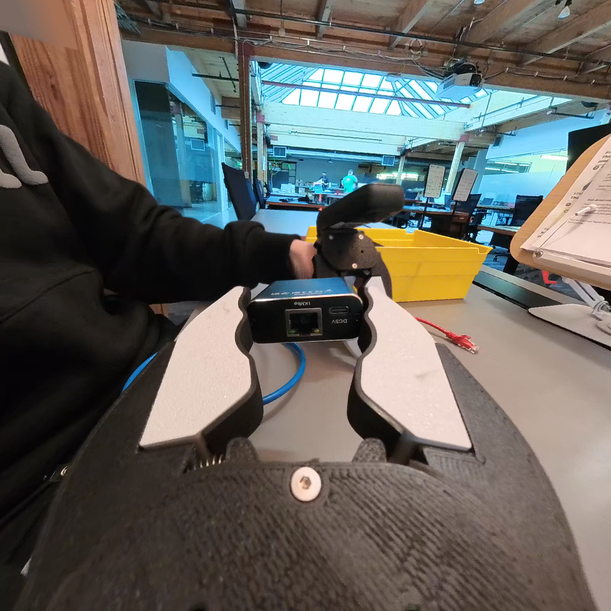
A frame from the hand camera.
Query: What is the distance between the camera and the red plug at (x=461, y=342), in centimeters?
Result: 33.5 centimeters or so.
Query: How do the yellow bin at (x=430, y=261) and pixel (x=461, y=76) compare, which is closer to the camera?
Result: Closer: the yellow bin at (x=430, y=261)
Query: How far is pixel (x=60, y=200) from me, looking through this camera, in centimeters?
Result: Depth: 29.5 centimeters.
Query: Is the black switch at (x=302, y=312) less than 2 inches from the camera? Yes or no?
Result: No
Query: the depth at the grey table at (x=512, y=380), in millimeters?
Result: It's about 280 millimeters away.
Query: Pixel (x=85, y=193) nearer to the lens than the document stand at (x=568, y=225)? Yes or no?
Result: Yes
